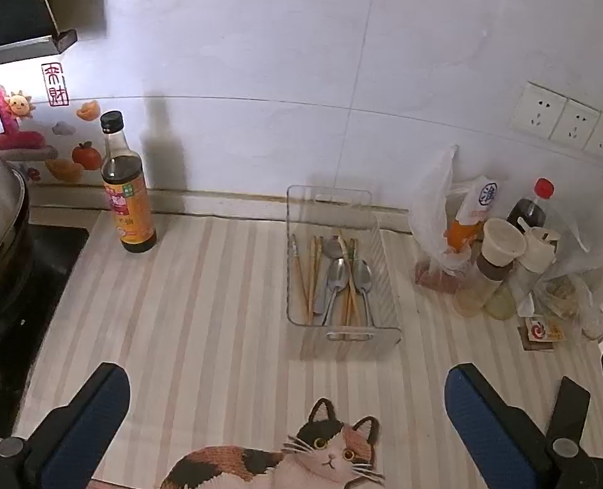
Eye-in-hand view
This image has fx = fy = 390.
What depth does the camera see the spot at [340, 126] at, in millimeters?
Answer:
574 mm
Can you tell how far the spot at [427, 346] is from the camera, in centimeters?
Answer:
56.1 cm
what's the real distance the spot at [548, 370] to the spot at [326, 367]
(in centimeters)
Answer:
40.2 cm
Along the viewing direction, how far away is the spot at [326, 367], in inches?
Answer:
20.6 in
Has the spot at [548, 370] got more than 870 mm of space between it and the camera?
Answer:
no
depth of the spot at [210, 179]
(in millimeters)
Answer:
653 mm
